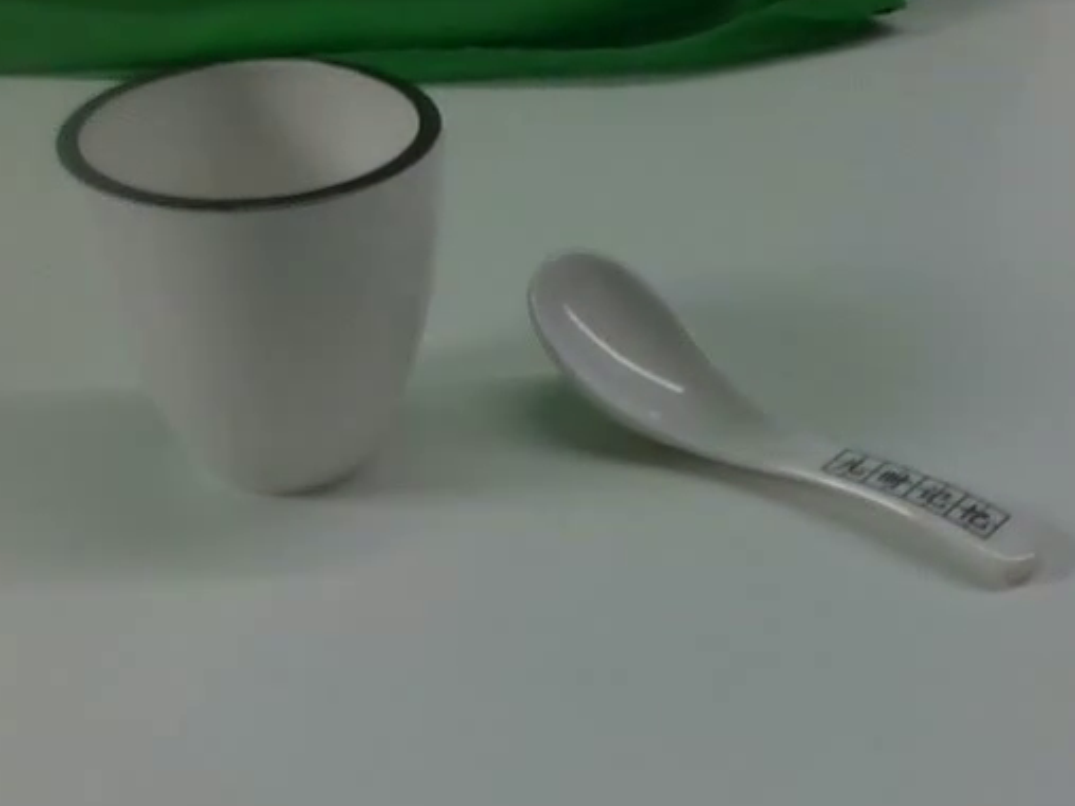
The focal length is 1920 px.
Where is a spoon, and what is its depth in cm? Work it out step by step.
Position in the image: (620, 346)
Edge pixels: (530, 286), (1002, 586)
Apparent size = sqrt((1002 - 530)^2 + (586 - 286)^2) = 559 px
Physical size ≈ 12.8 cm
Distance from the camera = focal length * physical size / apparent size = 1920 * 12.8 / 559 = 44.0 cm
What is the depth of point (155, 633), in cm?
38.4
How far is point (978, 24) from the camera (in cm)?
64.2
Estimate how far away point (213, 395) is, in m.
0.399
